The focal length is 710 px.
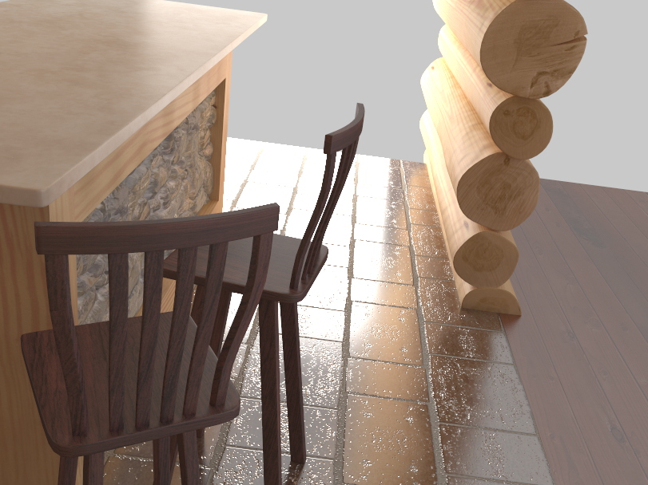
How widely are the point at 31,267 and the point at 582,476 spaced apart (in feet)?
6.89

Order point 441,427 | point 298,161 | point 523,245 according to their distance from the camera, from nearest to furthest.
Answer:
point 441,427, point 523,245, point 298,161

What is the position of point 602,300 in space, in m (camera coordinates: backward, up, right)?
(-4.10, -0.34, 1.62)

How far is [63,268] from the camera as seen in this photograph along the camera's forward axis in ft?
3.65

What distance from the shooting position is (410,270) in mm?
4173

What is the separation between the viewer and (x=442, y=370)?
127 inches

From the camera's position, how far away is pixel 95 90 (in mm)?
2112

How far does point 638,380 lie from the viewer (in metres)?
3.35

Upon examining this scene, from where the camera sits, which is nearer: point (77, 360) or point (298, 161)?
point (77, 360)

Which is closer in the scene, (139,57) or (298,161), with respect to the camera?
(139,57)

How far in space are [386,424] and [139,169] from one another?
1.40 meters

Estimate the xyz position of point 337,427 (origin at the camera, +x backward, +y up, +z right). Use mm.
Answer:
(-2781, -727, 54)

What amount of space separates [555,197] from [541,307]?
81.9 inches

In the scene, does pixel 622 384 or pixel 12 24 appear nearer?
pixel 12 24

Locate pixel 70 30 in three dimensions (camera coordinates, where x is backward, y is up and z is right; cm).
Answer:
(-298, 89, -106)

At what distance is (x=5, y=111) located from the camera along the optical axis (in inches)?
71.3

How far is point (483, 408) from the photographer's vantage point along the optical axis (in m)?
3.00

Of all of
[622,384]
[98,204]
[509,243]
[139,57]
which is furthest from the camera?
[509,243]

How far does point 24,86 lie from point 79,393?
1.14 m

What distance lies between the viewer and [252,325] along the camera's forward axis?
340 cm

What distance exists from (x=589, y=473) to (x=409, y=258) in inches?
74.0

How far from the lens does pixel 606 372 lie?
11.1 feet

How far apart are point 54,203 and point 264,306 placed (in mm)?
641
